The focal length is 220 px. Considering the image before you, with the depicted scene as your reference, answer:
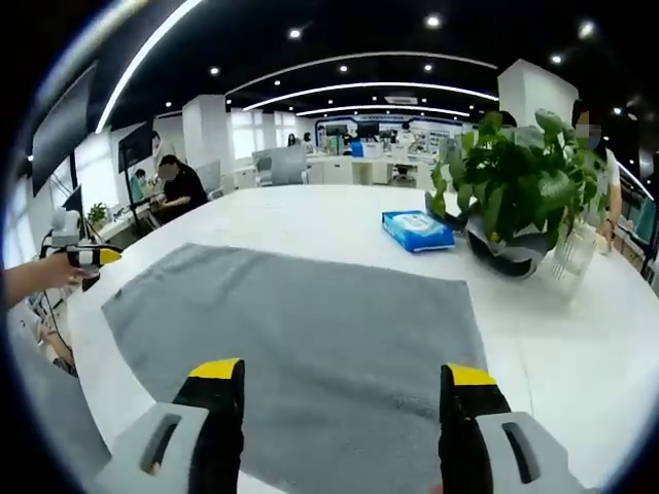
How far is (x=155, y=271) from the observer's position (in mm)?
393

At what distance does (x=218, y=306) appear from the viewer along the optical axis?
0.954ft

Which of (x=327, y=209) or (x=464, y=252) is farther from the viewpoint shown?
(x=327, y=209)

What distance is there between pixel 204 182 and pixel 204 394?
2.60 meters

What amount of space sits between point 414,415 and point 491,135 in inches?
16.90

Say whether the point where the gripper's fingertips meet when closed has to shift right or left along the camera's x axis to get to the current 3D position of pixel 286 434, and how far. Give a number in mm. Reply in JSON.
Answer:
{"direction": "left", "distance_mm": 57}

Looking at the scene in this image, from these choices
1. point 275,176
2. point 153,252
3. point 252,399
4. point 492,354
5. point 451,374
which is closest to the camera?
point 451,374

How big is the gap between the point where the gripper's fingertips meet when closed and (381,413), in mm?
86

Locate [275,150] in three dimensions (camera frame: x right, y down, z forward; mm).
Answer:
(-797, -1397, 2332)

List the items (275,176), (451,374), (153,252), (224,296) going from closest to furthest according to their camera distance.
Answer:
(451,374) → (224,296) → (153,252) → (275,176)

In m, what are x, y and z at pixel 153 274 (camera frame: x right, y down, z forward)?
(-0.447, 0.024, 0.380)

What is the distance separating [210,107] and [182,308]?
4709 mm

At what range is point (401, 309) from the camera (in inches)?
10.78

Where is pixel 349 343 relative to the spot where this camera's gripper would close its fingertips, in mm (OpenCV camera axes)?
(-1, 33, 105)

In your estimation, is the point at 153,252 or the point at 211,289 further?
the point at 153,252

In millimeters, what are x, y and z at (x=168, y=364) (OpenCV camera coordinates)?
(-217, 127, 188)

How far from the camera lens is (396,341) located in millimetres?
229

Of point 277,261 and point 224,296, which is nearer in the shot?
point 224,296

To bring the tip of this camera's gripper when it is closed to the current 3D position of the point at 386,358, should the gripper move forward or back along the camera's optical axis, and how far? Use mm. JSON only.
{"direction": "forward", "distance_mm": 82}

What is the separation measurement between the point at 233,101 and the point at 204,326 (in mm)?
5962

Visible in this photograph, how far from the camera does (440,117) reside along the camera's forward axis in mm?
4677

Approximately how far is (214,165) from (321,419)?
8.682 feet

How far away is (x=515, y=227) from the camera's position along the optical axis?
0.846 ft

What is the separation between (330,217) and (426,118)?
633.1cm

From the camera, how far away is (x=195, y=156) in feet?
10.41

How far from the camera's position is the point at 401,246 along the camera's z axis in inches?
17.01

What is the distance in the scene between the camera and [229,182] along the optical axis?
3.04 m
